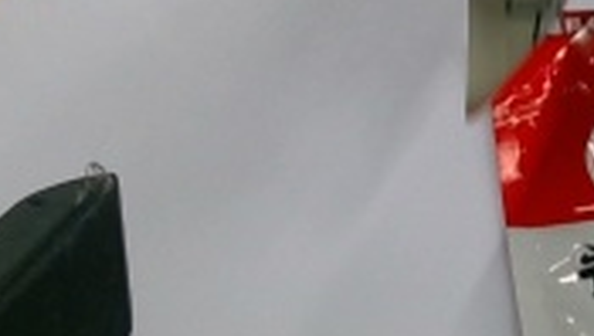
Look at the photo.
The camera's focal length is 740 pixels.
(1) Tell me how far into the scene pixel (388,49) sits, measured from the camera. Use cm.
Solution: 34.7 centimeters
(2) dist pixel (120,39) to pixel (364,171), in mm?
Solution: 160 millimeters
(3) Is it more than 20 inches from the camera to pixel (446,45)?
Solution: No
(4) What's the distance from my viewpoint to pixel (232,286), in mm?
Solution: 279 millimeters
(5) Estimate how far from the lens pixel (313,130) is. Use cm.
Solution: 32.2 centimeters
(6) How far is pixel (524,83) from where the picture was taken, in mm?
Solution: 306 millimeters
